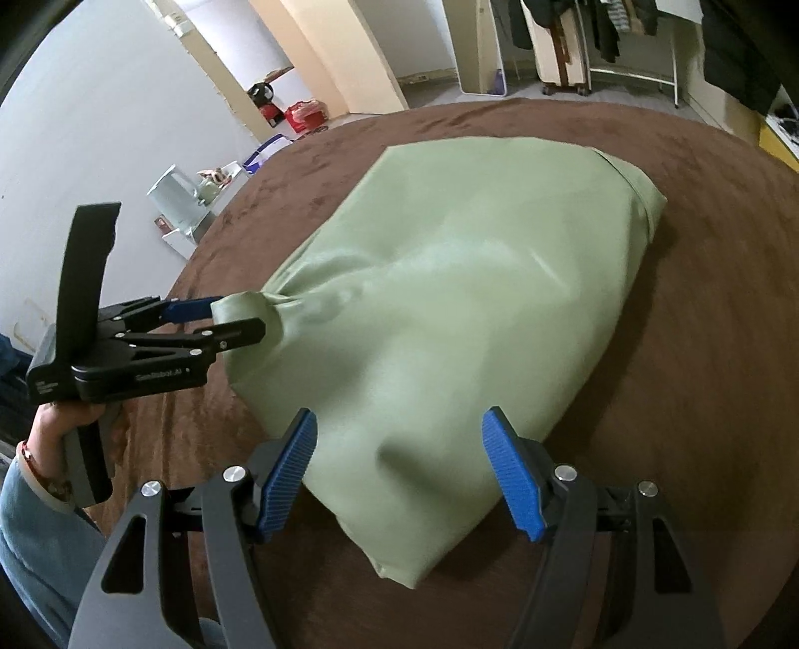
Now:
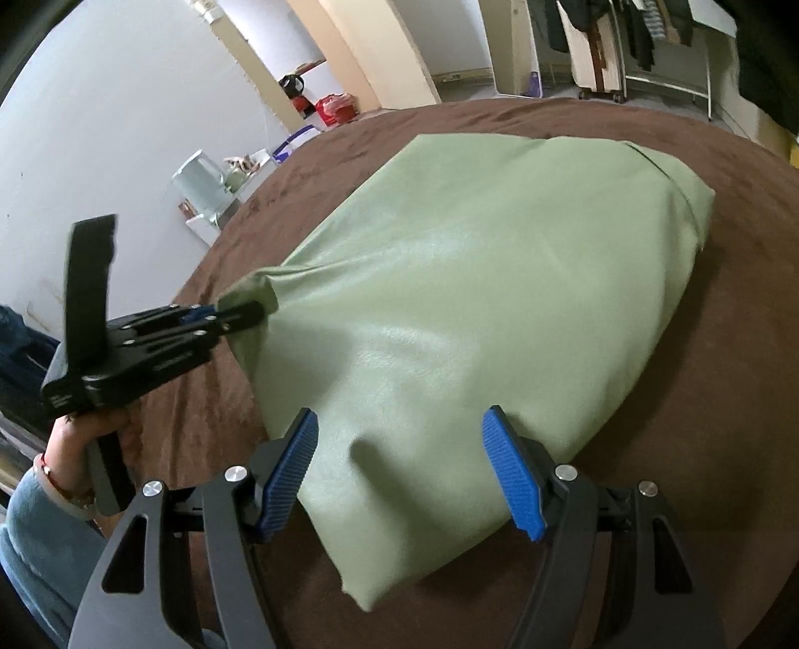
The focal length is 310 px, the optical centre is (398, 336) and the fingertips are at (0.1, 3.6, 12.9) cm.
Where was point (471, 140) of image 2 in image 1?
[436, 147]
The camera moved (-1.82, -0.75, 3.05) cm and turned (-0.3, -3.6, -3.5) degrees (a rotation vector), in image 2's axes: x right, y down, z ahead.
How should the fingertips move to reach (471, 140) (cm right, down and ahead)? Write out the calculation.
Match in image 1: (436, 147)
Lens distortion: too large to triangulate
Depth ≈ 22.2 cm
Right of the camera ≈ 6.2 cm
Down from the camera ≈ -16.9 cm
Offset = (right, down, depth) - fingertips = (6.2, -16.9, 22.2) - (0.1, 3.6, 12.9) = (6.1, -20.5, 9.3) cm
Between the fingers? no
